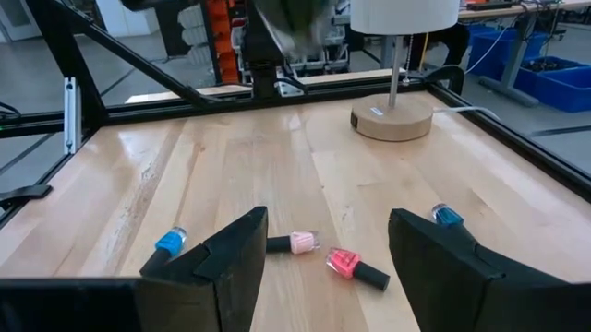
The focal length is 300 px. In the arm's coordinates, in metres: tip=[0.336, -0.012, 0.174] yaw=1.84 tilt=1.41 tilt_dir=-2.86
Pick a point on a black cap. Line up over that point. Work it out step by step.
Black cap: pixel (366, 273)
Where the gripper would land: below the image
Error right in the image ≈ 0.038 m
Error up in the image ≈ 0.104 m
Image right, in the arm's axes = (cos(yaw), sin(yaw)) = (cos(1.84), sin(1.84)) = (-0.266, 0.964)
Image up, in the arm's axes = (-sin(yaw), cos(yaw)) = (-0.964, -0.266)
Move = error right * image right + error up * image up = 0.038 * (-0.266, 0.964) + 0.104 * (-0.964, -0.266) = (-0.110, 0.009) m
Target = tip + move = (0.336, -0.012) + (-0.110, 0.009) = (0.226, -0.003) m
Distance to move = sqrt((-0.110)^2 + 0.009^2) = 0.110 m
Lined up already (within 0.02 m)? 0.110 >= 0.02, so no
